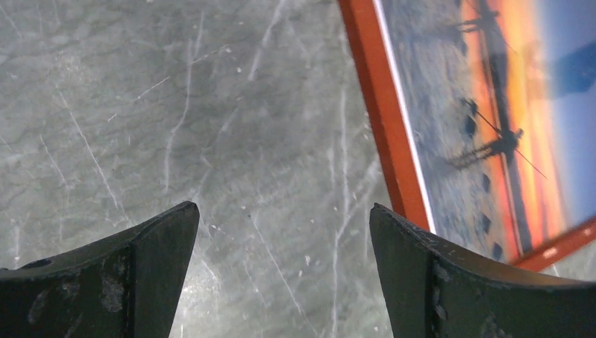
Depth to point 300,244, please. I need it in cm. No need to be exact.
Roughly 26 centimeters.
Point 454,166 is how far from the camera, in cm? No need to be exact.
It's 29 centimeters away.
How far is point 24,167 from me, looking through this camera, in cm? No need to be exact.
20 centimeters.
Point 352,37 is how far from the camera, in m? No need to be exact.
Somewhere near 0.25 meters.
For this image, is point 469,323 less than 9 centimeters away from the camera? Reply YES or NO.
YES.
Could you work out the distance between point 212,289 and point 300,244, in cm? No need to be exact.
I get 8 centimeters.
